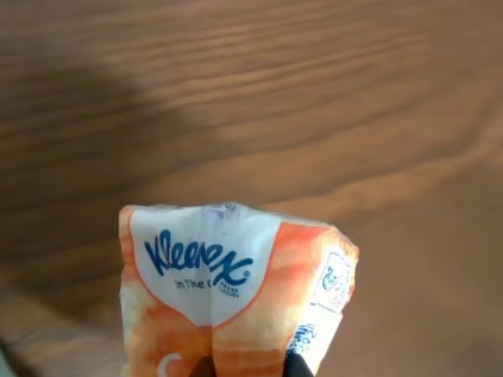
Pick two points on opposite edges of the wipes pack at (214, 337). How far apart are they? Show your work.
True size ≈ 4.8 cm
Endpoints: (125, 334), (330, 341)
Size in the image = sqrt((330 - 125)^2 + (341 - 334)^2) = 205 px
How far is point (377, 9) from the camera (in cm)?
26.6
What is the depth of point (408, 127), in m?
0.256
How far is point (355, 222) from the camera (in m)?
0.229
